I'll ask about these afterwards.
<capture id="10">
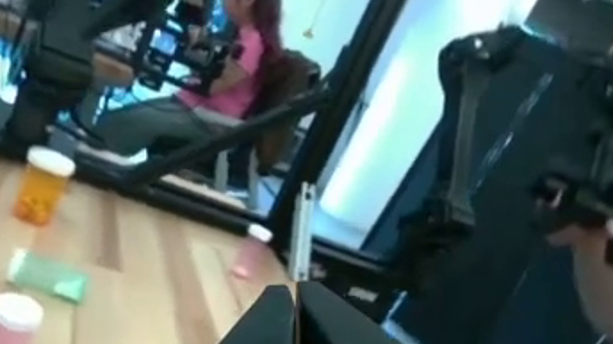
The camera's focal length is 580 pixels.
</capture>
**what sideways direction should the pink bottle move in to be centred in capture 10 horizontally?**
Right

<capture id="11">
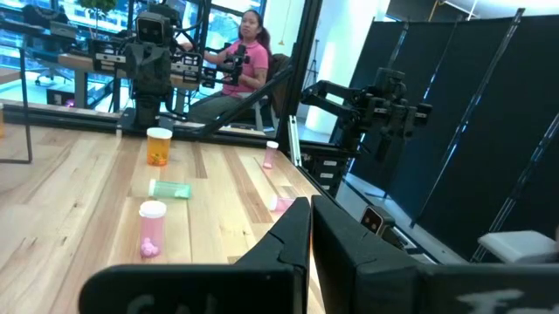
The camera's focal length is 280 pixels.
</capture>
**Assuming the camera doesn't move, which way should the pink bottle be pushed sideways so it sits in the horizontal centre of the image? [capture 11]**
Right

